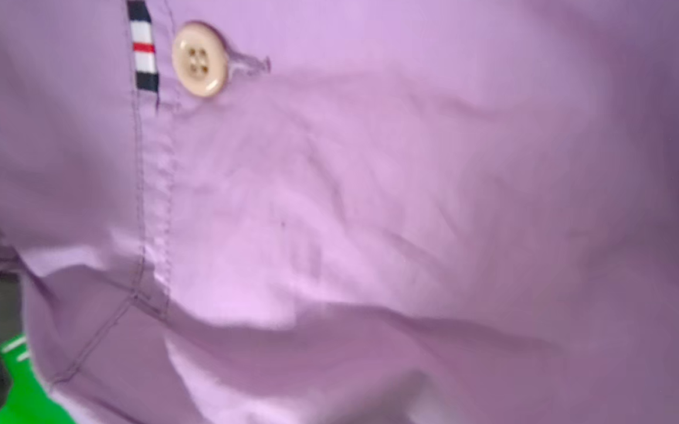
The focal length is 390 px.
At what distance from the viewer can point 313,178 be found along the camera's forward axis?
8.8 centimetres

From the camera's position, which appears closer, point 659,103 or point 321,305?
point 659,103

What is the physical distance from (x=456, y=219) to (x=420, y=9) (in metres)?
0.037

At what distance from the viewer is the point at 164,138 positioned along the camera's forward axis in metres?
0.104

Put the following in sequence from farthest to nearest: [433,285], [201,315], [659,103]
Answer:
[201,315], [433,285], [659,103]

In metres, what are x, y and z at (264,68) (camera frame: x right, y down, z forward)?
(-0.016, -0.029, 0.089)

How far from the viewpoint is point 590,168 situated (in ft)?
0.227

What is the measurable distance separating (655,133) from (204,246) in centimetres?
9.9

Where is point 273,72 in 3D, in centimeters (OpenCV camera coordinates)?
(-1.4, -2.8, 8.9)

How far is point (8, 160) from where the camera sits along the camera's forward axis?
0.118 metres

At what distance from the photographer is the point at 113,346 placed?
0.110 m

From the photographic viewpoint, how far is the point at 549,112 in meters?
0.069

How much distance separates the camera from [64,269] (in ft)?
0.387

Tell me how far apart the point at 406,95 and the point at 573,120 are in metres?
0.031

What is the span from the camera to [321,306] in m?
0.093

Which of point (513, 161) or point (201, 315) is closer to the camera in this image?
point (513, 161)

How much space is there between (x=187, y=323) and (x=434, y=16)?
3.55 inches

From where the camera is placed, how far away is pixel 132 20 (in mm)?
98

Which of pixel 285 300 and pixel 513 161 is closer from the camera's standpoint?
pixel 513 161

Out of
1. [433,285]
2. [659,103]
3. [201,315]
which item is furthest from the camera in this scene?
[201,315]

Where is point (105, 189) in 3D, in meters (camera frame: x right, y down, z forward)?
(-0.062, -0.005, 0.113)

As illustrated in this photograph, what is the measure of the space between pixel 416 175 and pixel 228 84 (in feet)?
0.154
